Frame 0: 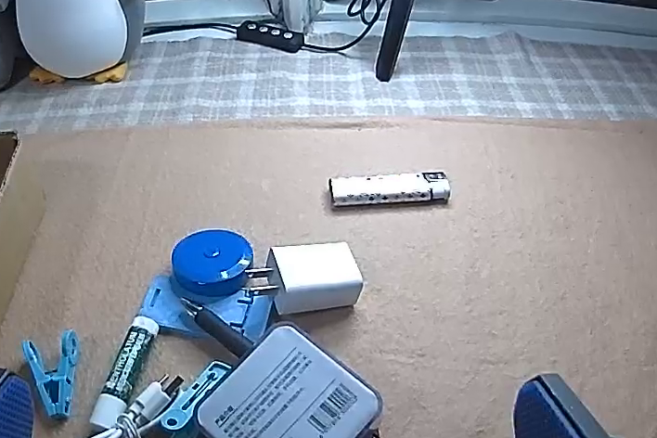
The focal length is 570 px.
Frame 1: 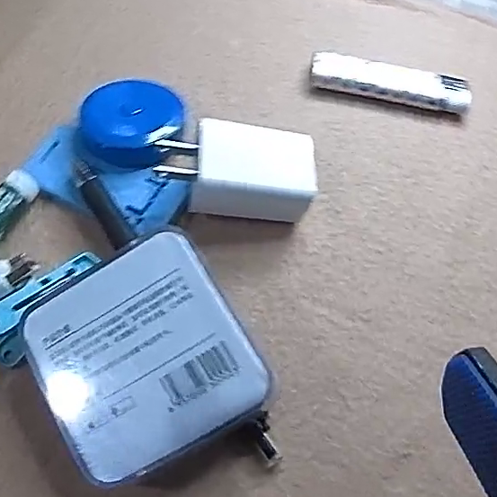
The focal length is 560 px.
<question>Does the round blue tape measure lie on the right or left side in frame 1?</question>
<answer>left</answer>
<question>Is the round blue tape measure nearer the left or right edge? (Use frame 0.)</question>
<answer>left</answer>
